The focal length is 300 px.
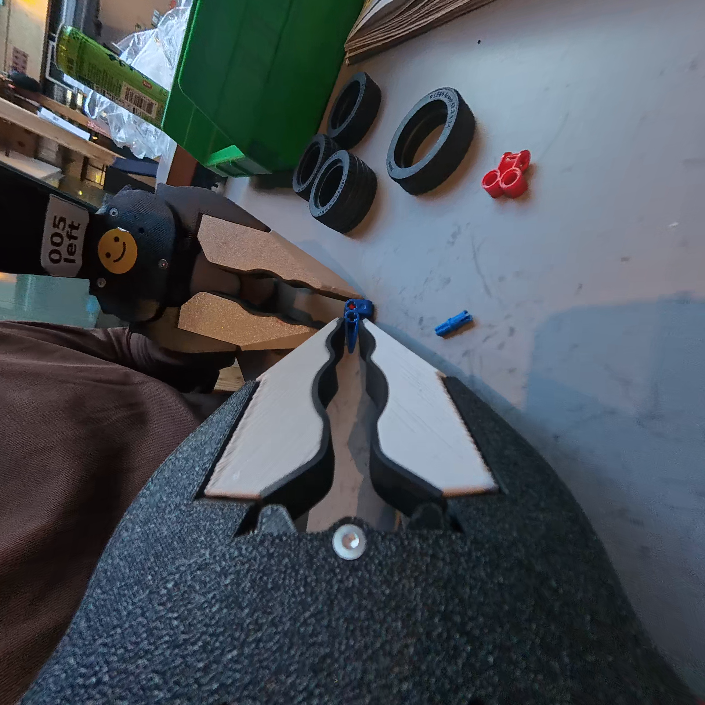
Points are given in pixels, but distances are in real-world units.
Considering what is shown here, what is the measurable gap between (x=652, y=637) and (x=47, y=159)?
25.207ft

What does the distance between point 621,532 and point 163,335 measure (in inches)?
8.48

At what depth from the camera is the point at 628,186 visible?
8.9 centimetres

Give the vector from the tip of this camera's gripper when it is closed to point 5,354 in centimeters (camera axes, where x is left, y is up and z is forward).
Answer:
(31.1, -1.6, 11.3)

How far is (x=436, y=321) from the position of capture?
0.132 meters

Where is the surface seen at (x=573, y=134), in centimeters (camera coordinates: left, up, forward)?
(-7.7, 7.6, 10.3)

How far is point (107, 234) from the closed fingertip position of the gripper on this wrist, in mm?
151

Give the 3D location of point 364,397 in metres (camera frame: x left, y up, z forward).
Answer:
(-0.006, -0.024, 0.158)

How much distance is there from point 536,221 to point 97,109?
83.4 cm

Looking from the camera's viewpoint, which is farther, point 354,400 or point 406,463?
point 354,400

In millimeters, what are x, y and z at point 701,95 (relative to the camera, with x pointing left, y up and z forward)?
(-95, 70, 81)

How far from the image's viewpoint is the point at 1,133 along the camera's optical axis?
444.4 centimetres

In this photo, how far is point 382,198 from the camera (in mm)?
176

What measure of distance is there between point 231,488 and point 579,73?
0.566ft

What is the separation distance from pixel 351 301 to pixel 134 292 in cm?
12.6

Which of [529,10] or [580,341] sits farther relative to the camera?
[529,10]

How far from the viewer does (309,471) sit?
0.222 ft

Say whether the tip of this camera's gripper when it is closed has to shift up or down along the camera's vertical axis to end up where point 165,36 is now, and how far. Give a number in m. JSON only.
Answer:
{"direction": "up", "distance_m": 0.527}

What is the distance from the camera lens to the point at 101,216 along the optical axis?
0.171 metres

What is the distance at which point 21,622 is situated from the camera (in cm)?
16.3

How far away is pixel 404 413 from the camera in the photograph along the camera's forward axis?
0.083 m

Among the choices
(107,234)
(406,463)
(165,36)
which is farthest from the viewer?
(165,36)

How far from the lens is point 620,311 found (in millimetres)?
85

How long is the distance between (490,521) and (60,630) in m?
0.252

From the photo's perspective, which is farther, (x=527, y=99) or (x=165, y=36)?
(x=165, y=36)

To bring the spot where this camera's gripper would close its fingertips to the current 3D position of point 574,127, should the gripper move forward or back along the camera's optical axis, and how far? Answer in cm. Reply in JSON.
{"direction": "back", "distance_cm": 4.9}

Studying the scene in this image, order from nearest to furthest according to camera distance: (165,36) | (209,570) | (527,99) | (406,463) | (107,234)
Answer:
(209,570) < (406,463) < (527,99) < (107,234) < (165,36)
